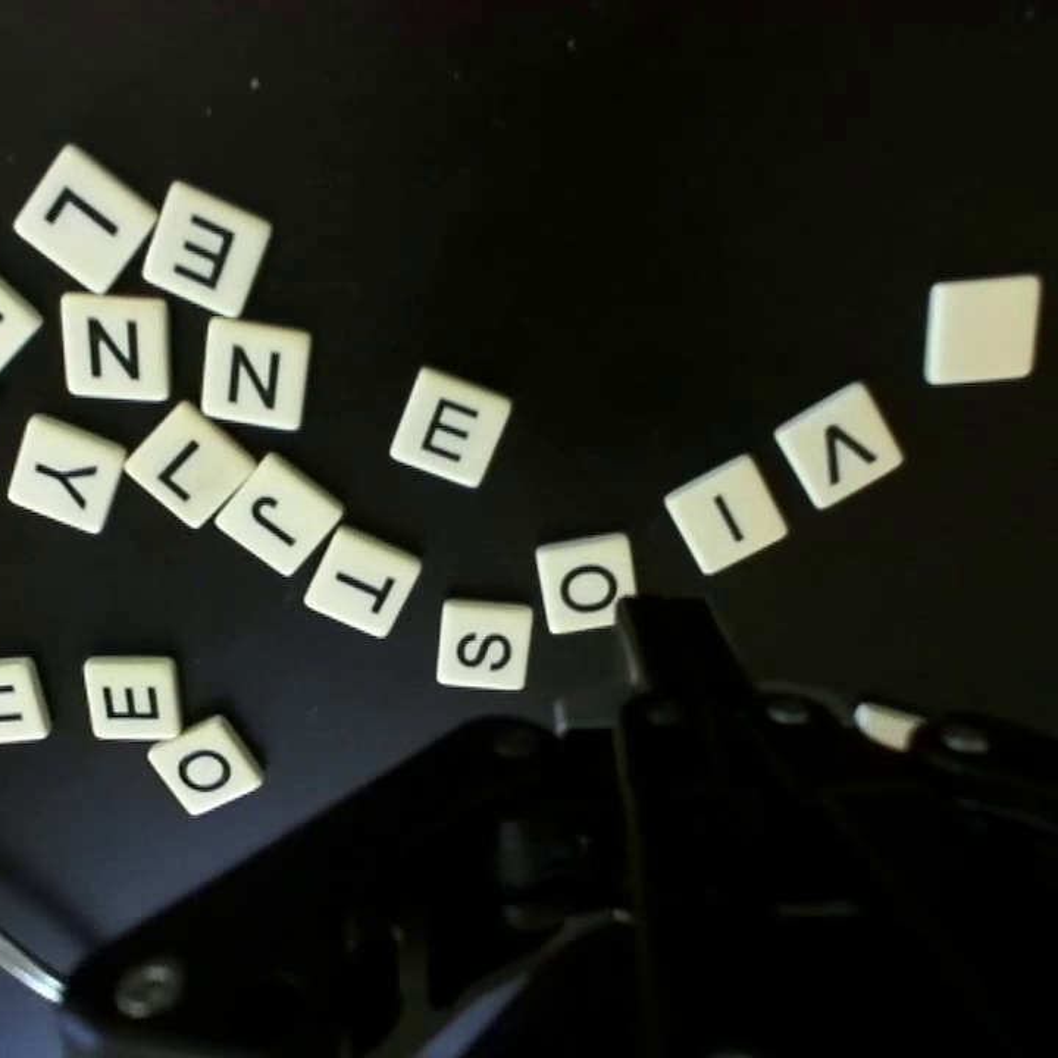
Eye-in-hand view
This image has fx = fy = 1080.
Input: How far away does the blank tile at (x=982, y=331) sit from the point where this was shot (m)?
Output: 0.201m.
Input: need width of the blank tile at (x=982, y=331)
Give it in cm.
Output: 2.1cm.
